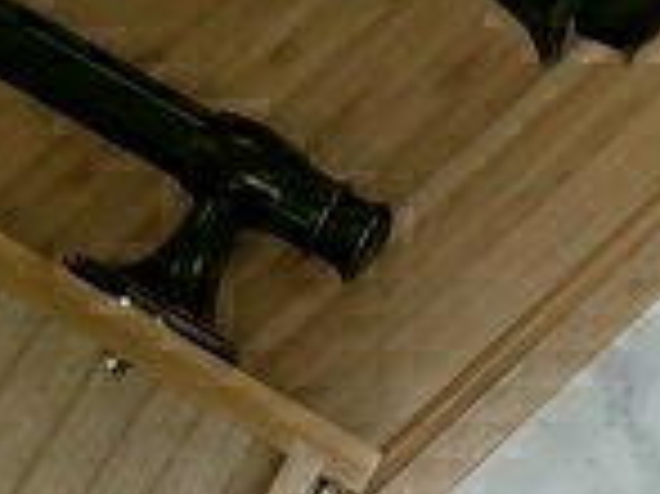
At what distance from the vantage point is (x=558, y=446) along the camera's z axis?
44.2 cm

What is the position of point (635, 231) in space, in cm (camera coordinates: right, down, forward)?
(9.5, -0.5, 43.5)

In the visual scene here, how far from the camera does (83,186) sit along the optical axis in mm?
448

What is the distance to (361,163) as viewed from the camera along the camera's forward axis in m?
0.444

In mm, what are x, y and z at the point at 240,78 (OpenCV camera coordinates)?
(-29, -54, 450)

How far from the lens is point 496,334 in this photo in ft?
1.418

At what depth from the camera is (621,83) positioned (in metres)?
0.444

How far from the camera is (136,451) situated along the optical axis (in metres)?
0.431

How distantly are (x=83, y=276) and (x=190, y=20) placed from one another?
12.8 centimetres

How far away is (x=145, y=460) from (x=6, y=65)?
0.422ft

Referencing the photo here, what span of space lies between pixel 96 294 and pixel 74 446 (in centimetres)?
10.2

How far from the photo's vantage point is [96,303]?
0.347 metres

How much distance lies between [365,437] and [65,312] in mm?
121

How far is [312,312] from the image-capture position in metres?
0.436

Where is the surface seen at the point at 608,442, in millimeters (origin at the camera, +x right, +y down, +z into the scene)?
(89, 62, 442)

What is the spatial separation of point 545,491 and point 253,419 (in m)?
0.137

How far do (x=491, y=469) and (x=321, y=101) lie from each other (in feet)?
0.428

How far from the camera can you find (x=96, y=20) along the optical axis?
1.487 feet
